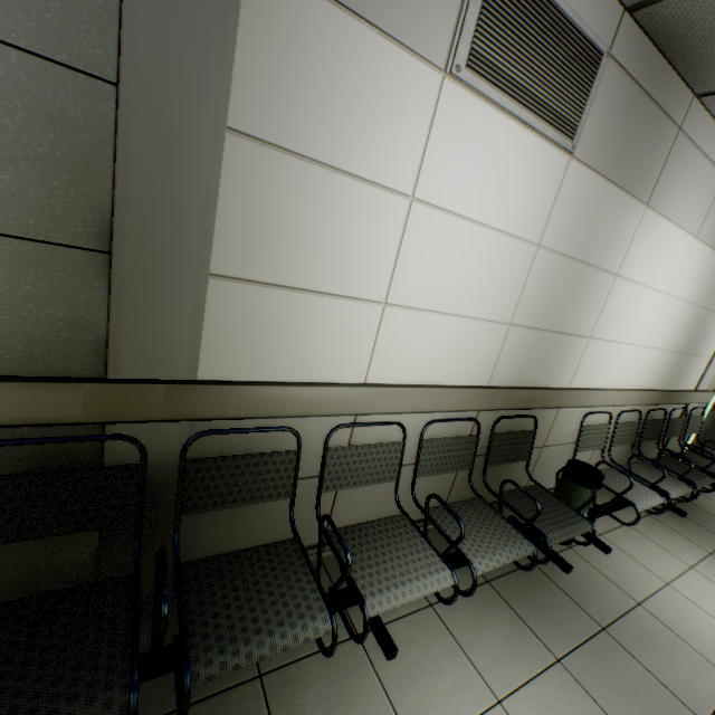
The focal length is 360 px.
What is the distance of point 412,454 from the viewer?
2.30 m

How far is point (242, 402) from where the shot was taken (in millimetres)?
1552

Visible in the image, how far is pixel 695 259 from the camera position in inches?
127

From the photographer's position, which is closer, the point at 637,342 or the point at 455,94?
the point at 455,94

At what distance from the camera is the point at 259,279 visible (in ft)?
4.75

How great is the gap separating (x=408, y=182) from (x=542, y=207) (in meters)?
0.96

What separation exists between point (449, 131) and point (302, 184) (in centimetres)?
76

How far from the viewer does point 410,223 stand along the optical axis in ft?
5.55

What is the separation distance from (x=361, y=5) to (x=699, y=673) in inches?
147

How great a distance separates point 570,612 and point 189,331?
277 cm

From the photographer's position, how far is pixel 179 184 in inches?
46.5

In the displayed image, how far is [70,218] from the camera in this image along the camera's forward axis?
1.11m

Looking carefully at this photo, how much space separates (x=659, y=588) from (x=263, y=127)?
3.88 m

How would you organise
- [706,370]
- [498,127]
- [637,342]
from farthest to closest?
[706,370]
[637,342]
[498,127]

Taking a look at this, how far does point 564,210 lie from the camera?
2172mm

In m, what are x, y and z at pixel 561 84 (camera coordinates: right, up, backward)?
(1.02, 1.37, -1.80)

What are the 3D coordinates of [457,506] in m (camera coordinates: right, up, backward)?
(0.63, -0.94, -2.25)

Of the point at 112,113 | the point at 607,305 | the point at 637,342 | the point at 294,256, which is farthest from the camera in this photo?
the point at 637,342

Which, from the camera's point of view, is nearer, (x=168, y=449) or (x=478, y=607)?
(x=168, y=449)

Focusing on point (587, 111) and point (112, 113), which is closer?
point (112, 113)

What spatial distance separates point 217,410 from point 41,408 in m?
0.56

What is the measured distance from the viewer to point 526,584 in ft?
7.86

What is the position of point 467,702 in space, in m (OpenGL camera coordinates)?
(0.51, -1.59, -1.65)
